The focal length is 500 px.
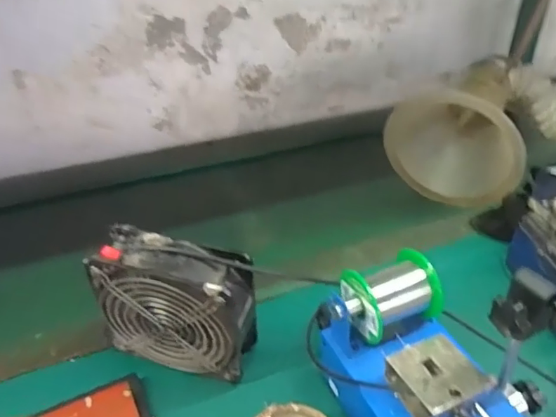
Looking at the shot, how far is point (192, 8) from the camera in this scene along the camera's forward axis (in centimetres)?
84.0

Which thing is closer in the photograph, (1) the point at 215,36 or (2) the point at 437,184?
(2) the point at 437,184

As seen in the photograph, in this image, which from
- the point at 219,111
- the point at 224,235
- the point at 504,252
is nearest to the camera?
the point at 504,252

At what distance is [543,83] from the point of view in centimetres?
75.0

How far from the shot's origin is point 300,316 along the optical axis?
0.588m

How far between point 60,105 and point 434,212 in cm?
66.4

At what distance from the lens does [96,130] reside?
95.0 cm

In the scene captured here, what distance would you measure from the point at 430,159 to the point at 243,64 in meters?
0.417

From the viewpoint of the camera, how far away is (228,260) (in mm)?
476

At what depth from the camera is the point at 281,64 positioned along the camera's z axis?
0.967 metres

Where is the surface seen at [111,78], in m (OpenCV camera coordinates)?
(-0.280, -0.220, 0.859)

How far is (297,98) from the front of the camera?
102.3 centimetres

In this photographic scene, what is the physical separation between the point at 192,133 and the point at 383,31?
43.7 centimetres

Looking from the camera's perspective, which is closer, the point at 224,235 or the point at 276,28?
the point at 224,235

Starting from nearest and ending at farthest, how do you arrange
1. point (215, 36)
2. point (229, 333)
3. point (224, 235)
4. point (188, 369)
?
point (229, 333) → point (188, 369) → point (224, 235) → point (215, 36)

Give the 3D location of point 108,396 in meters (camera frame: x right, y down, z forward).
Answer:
(-0.160, 0.179, 0.481)

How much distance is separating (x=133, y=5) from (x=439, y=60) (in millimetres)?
636

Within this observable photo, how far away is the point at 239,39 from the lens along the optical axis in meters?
0.904

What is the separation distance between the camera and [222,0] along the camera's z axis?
85.0cm

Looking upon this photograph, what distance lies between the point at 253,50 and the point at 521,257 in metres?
0.585

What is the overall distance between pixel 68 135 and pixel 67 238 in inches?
7.63

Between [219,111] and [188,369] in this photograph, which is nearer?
[188,369]

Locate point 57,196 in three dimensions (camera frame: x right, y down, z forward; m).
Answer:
(-0.374, -0.020, 0.869)
